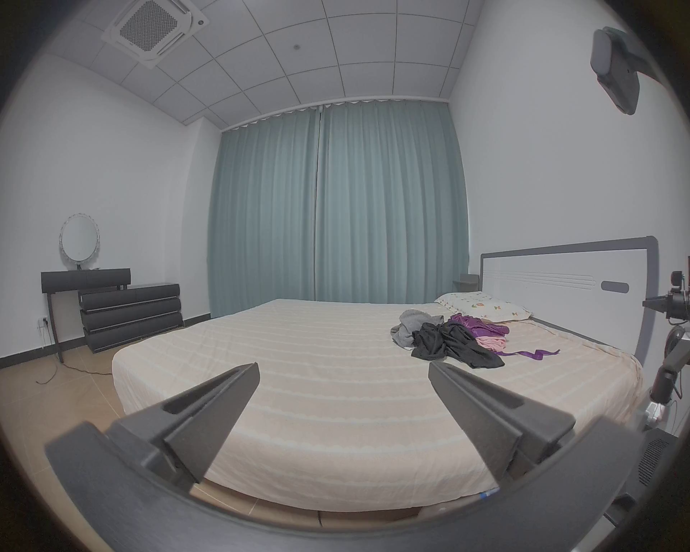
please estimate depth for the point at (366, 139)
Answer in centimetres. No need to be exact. 186 centimetres
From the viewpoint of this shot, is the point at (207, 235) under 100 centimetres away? No
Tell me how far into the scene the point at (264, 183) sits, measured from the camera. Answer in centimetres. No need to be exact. 207 centimetres
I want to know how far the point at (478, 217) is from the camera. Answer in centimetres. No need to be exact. 154 centimetres
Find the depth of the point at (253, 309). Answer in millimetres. 1344 millimetres
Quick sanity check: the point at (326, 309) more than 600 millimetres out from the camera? Yes
